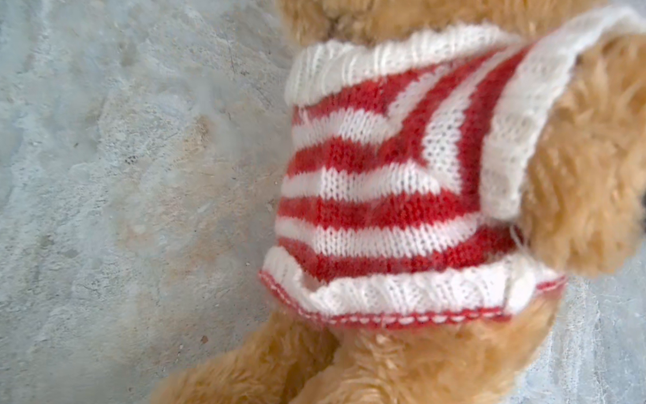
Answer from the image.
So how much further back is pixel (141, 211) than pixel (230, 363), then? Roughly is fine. 4 inches
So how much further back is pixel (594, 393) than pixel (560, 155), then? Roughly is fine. 6 inches
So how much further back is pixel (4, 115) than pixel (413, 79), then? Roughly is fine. 6 inches
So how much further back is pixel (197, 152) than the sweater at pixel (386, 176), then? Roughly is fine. 6 inches
